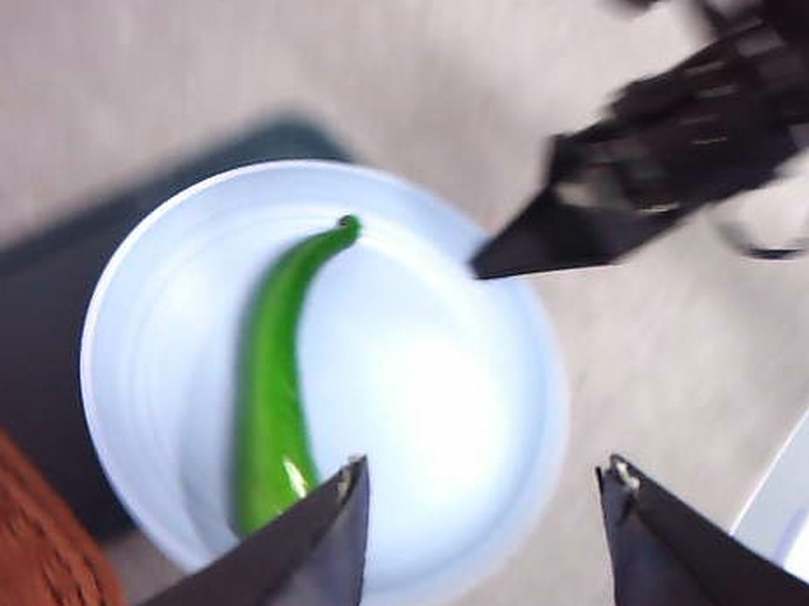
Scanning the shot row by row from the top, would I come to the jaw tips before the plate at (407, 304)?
No.
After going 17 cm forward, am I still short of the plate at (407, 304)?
yes
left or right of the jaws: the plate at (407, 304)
I'm going with left.
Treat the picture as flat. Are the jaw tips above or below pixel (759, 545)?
In the picture, the jaw tips are above pixel (759, 545).
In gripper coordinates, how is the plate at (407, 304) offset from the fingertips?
You'd move 4.6 cm left, 7.6 cm down and 31.3 cm forward.
